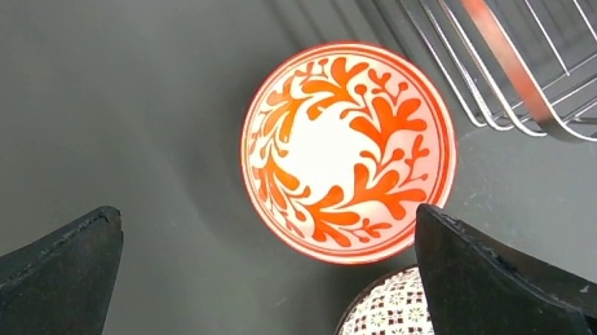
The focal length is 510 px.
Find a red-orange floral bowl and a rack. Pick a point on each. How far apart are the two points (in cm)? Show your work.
Red-orange floral bowl: at (349, 145), depth ≈ 30.7 cm
Rack: at (542, 43), depth ≈ 33.7 cm
Offset across the image ≈ 15.2 cm
Depth offset = 33.7 - 30.7 = 3.0 cm
Straight-line distance = √(offset across the image² + depth offset²) = √(15.2² + 3.0²) = 15.5 cm
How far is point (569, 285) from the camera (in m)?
0.09
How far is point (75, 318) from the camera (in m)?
0.12
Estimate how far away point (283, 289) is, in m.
0.31
